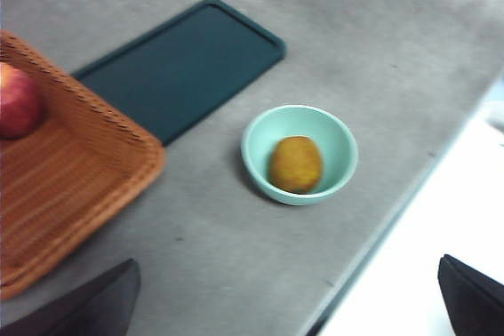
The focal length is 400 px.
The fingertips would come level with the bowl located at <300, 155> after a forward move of 30.4 cm.
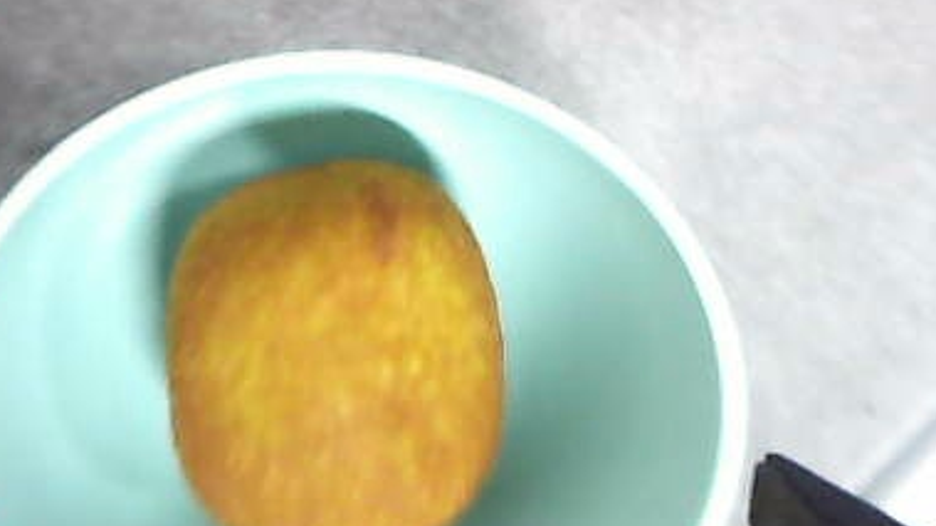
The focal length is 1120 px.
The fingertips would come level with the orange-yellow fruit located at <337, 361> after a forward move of 5.3 cm.
